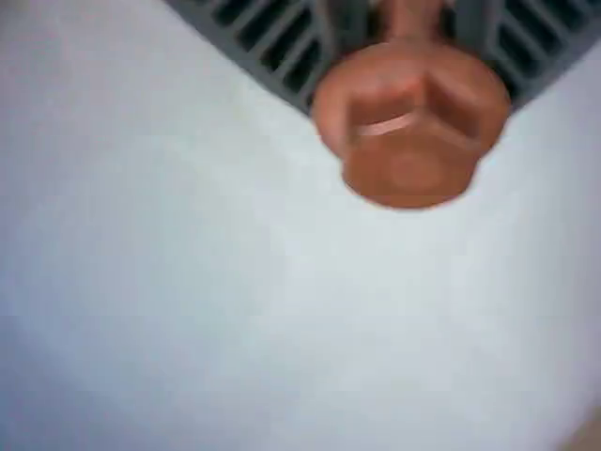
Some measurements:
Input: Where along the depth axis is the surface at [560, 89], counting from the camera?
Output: 0.179 meters
